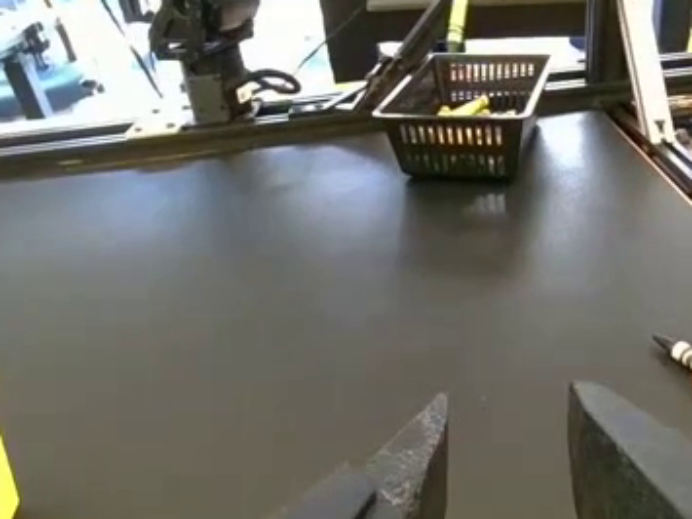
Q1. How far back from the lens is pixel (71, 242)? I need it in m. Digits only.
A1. 0.473

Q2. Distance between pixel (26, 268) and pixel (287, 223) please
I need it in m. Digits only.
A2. 0.173

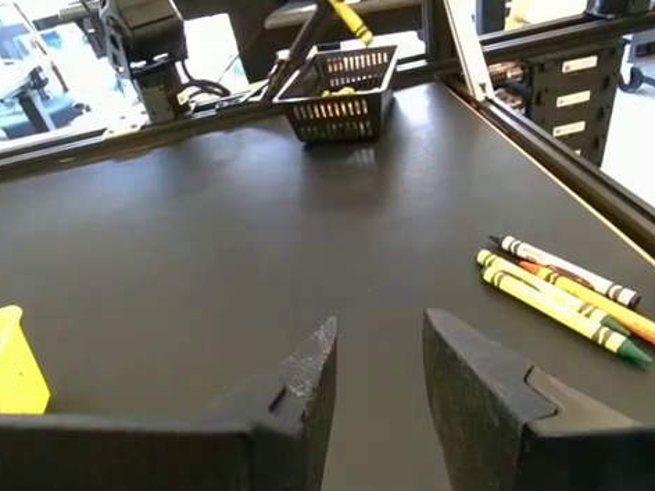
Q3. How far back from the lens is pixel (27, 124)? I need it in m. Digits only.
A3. 2.443

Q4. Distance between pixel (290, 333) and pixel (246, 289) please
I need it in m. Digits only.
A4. 0.057

